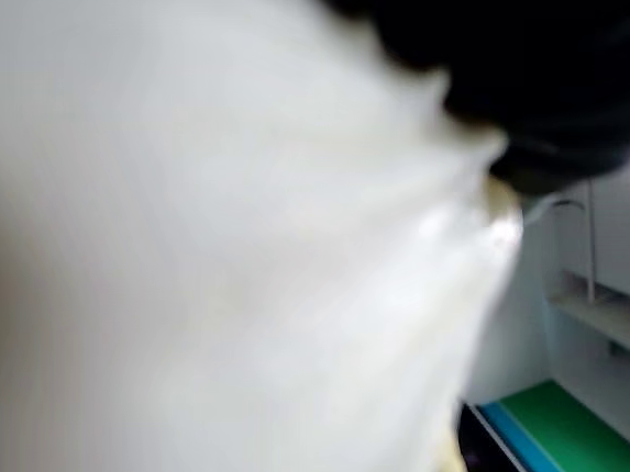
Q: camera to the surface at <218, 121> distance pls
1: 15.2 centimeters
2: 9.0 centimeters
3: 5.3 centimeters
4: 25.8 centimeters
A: 2: 9.0 centimeters
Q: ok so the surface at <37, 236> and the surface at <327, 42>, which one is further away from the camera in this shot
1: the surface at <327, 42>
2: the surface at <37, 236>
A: 2: the surface at <37, 236>
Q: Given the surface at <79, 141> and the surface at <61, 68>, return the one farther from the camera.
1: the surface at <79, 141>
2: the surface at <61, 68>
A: 1: the surface at <79, 141>
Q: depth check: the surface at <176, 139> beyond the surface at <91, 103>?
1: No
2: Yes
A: 1: No
